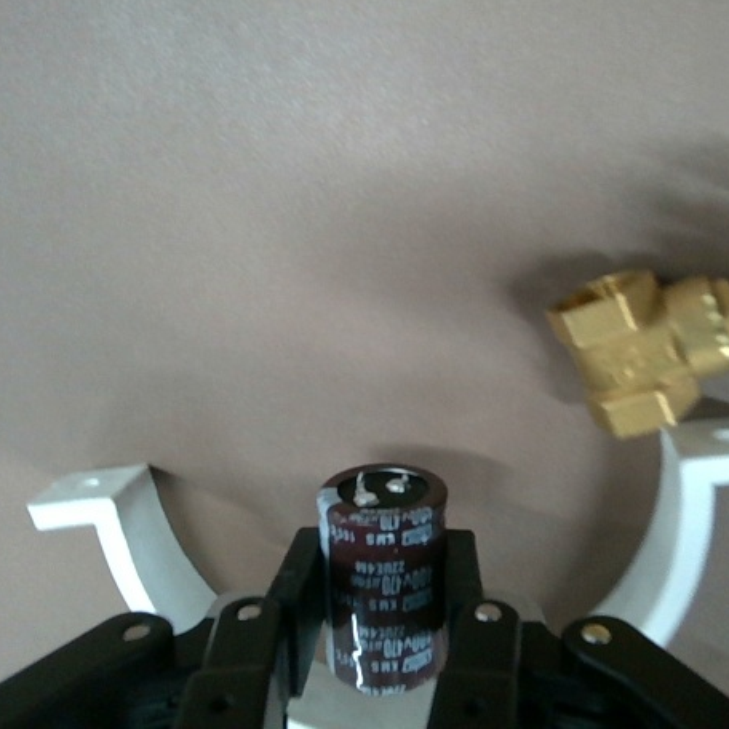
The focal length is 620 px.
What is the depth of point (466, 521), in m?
0.182
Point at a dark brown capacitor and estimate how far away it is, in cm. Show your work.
Position in the image: (384, 553)
Edges: (382, 464), (382, 694)
Apparent span = 694 - 464 = 230 px
Real span: about 5.3 cm
Distance from the camera = focal length * real span / apparent span = 620 * 5.3 / 230 = 14.3 cm
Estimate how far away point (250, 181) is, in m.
0.164
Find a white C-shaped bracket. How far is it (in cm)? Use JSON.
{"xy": [98, 505], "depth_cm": 16.7}
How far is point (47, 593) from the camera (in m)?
0.206
